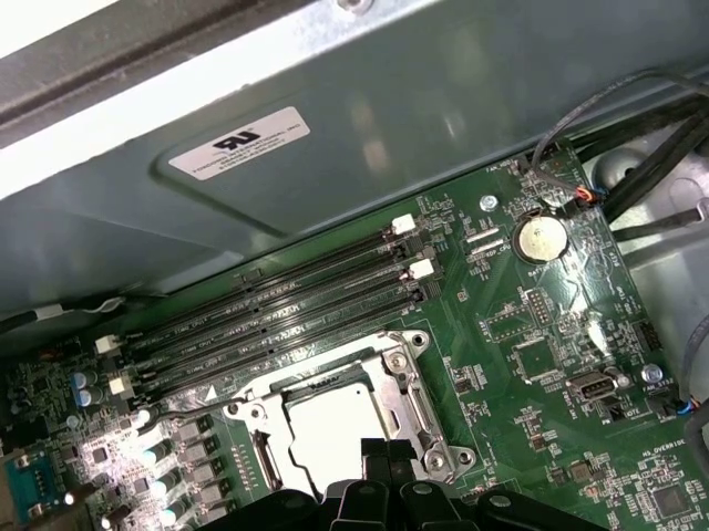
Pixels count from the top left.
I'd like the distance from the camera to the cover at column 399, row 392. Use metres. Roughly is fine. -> That's 0.19m.
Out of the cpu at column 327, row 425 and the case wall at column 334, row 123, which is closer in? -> The case wall, it seems.
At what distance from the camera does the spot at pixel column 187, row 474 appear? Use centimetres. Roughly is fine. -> I'd say 21cm.
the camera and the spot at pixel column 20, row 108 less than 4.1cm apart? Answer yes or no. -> no
